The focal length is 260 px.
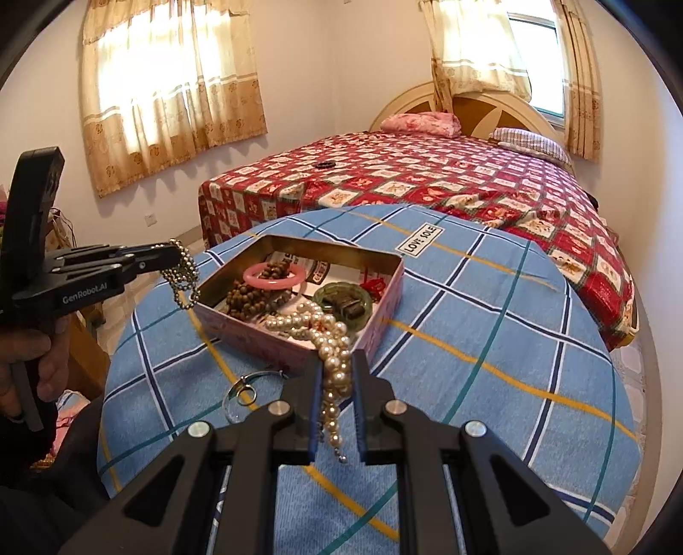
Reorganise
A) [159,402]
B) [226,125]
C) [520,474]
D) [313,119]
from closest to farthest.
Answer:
[520,474] < [159,402] < [226,125] < [313,119]

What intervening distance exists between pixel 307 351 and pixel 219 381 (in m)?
0.10

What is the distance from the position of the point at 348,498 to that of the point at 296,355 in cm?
11.6

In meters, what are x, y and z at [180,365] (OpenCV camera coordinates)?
(-0.161, 0.078, 0.233)

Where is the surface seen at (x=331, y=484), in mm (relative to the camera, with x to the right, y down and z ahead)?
(-2, 133, 144)

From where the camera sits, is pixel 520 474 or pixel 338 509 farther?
pixel 338 509

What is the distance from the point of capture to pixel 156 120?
1.21 metres

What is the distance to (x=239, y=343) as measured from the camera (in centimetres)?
24.3

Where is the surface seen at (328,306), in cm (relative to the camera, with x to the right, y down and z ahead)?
(-0.5, 1.5, 26.4)

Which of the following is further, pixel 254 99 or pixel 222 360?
pixel 254 99

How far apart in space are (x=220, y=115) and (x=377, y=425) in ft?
7.23

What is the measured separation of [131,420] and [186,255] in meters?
0.17

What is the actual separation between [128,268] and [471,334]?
29.4 cm

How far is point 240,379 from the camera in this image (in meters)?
0.22

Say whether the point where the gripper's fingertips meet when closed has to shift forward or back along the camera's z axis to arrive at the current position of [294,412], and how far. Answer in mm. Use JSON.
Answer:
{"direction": "back", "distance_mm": 56}

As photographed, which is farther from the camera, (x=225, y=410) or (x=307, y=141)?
(x=307, y=141)

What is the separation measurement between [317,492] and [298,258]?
283 millimetres

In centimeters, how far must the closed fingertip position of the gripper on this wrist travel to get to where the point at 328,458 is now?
9.1

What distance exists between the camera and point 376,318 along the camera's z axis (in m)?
0.21

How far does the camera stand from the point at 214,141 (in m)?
1.59

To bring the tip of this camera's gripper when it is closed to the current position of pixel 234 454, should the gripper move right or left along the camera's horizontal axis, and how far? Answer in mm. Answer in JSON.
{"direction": "left", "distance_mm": 26}

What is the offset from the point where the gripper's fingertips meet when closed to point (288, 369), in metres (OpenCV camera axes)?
(-0.040, 0.032, 0.091)

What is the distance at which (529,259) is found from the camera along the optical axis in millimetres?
291

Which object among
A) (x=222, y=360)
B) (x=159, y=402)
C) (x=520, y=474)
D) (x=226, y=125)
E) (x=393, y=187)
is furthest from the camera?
(x=226, y=125)

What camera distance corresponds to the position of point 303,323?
0.447 feet

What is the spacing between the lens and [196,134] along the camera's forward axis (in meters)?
1.50

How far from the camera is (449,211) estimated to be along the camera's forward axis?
459 mm
